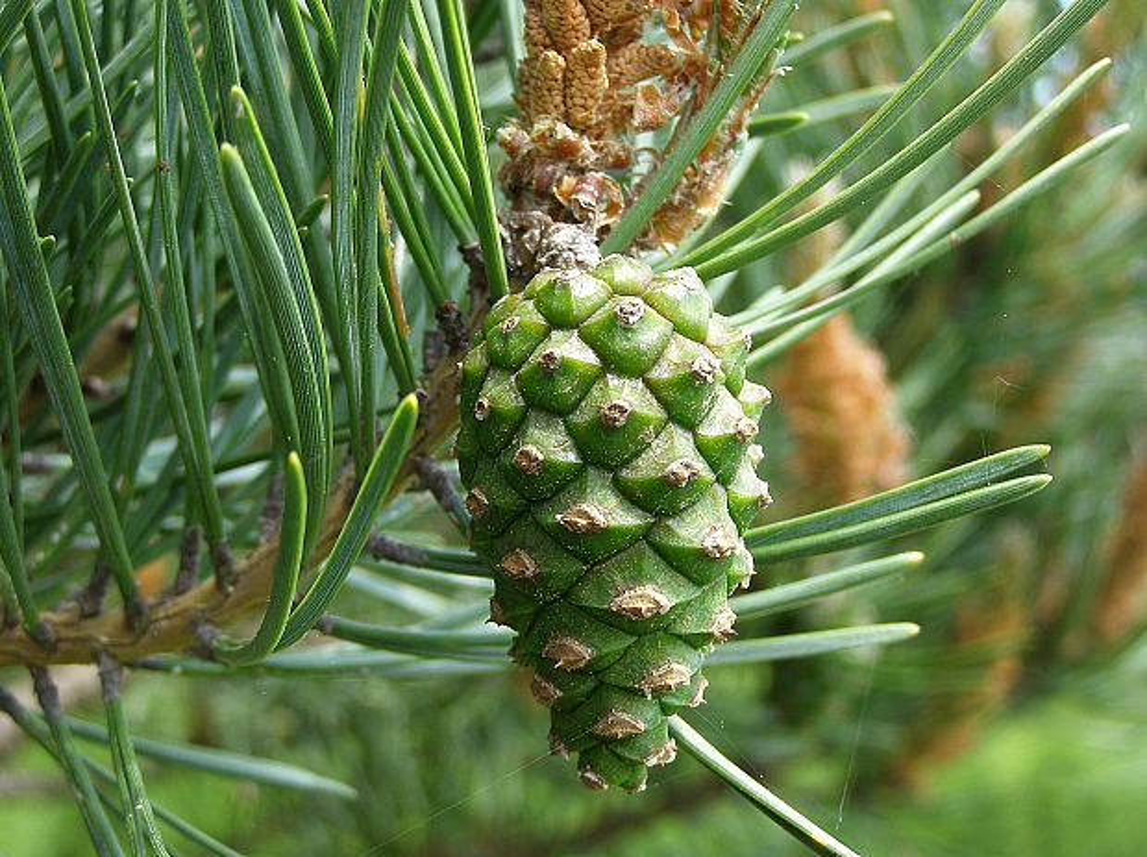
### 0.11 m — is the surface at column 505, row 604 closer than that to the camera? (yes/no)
no

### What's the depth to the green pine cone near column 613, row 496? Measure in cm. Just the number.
16.8

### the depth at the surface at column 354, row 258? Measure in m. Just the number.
0.171

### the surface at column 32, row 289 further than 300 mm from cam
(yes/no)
no

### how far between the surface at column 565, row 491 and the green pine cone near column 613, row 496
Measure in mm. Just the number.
4

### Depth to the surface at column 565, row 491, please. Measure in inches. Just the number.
6.6

